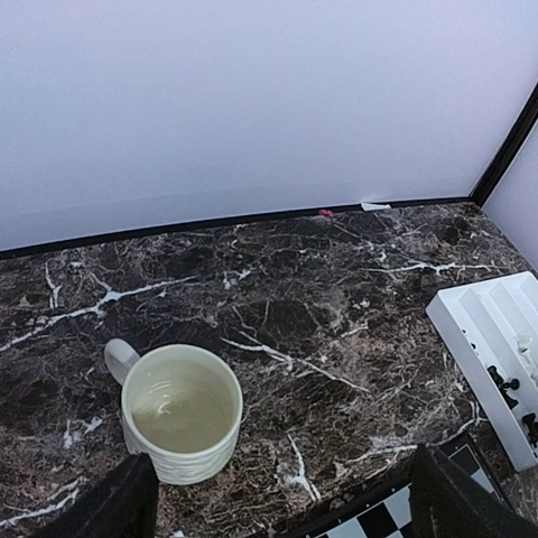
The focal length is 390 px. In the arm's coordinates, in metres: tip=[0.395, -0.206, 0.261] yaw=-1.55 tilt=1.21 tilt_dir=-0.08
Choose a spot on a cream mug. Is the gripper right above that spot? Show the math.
Cream mug: at (181, 395)
Where the gripper would land: below the image
Error right in the image ≈ -0.036 m
Error up in the image ≈ 0.122 m
Image right, in the arm's axes = (cos(yaw), sin(yaw)) = (cos(-1.55), sin(-1.55)) = (0.021, -1.000)
Image up, in the arm's axes = (-sin(yaw), cos(yaw)) = (1.000, 0.021)
Move = error right × image right + error up × image up = -0.036 × (0.021, -1.000) + 0.122 × (1.000, 0.021) = (0.121, 0.039) m
Target = tip + move = (0.395, -0.206) + (0.121, 0.039) = (0.516, -0.167) m
Distance to move = √(0.121² + 0.039²) = 0.127 m
Lined up (within 0.02 m)? 0.127 ≥ 0.02, so no
